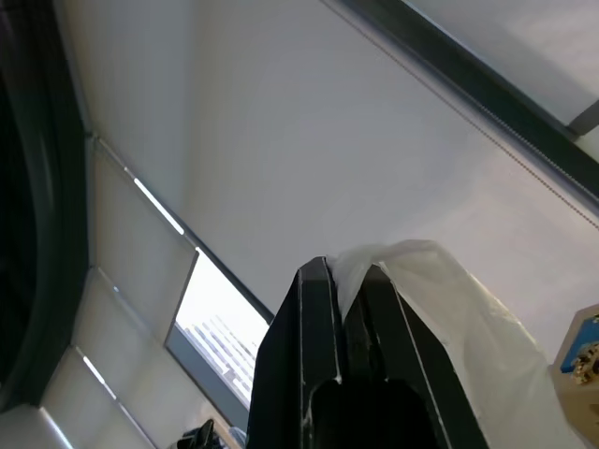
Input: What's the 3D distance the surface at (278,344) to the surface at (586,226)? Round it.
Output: 71 cm
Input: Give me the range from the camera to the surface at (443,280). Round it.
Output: 11 cm
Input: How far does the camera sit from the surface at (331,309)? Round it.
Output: 7 cm
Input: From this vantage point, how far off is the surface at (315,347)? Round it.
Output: 6 cm
